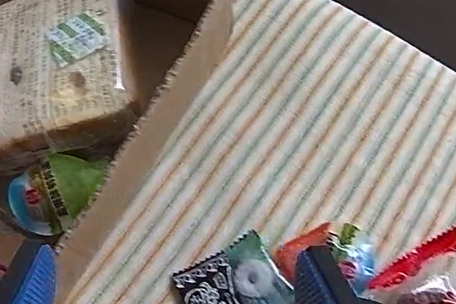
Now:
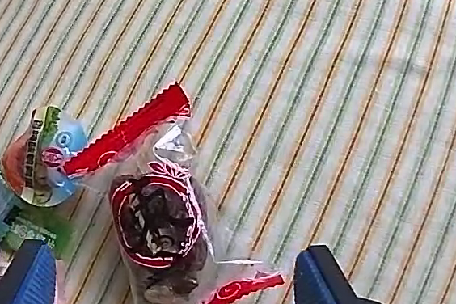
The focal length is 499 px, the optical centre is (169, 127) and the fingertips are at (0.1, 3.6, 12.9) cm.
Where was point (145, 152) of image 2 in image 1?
[424, 277]
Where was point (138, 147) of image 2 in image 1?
[417, 271]
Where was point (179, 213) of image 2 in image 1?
out of view
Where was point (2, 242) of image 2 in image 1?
out of view
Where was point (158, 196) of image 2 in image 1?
out of view
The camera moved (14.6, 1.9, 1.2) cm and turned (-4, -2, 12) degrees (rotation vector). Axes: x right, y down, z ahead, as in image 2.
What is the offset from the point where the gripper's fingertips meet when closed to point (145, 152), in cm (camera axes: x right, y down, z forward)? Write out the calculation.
Same point in image 1: (424, 277)
Lens distortion: too large to triangulate
Estimated depth ≈ 18.0 cm
Right of the camera = (x - centre x) · depth / focal length = (145 - 169) · 18.0 / 499 = -0.9 cm
Down from the camera = (y - centre y) · depth / focal length = (152 - 127) · 18.0 / 499 = 0.9 cm
From the fingertips = (right, down, depth) - fingertips = (-0.9, 0.9, 18.0) - (0.1, 3.6, 12.9) = (-1.0, -2.7, 5.1) cm
Between the fingers? no
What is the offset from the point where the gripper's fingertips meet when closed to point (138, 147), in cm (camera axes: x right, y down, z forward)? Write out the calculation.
Same point in image 1: (417, 271)
Lens distortion: too large to triangulate
Estimated depth ≈ 18.4 cm
Right of the camera = (x - centre x) · depth / focal length = (138 - 169) · 18.4 / 499 = -1.1 cm
Down from the camera = (y - centre y) · depth / focal length = (147 - 127) · 18.4 / 499 = 0.7 cm
From the fingertips = (right, down, depth) - fingertips = (-1.1, 0.7, 18.4) - (0.1, 3.6, 12.9) = (-1.2, -2.9, 5.5) cm
Between the fingers? no
